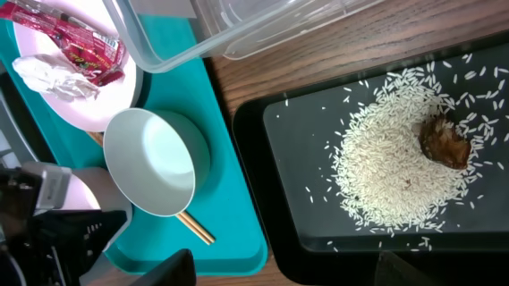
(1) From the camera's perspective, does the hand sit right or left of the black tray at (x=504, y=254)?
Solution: Left.
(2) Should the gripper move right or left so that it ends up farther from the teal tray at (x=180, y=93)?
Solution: Right.
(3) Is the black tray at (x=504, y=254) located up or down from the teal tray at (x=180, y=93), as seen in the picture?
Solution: Down.
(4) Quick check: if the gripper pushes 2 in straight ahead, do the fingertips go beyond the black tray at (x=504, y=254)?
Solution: No.
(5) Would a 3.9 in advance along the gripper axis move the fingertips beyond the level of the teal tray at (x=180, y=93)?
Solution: No.
